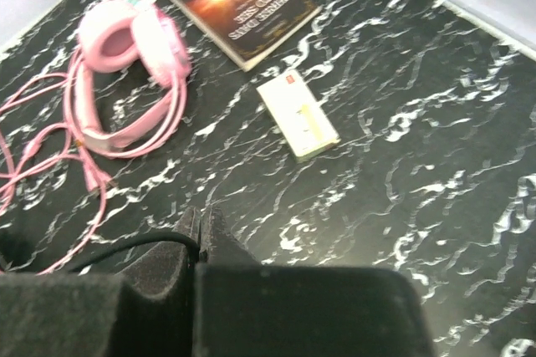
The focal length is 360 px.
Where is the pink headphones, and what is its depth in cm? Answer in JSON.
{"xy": [126, 33], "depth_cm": 51.7}
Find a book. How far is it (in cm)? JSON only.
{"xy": [242, 3], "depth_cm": 54.8}
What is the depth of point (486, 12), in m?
0.47
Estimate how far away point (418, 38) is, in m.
0.49
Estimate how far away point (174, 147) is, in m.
0.52
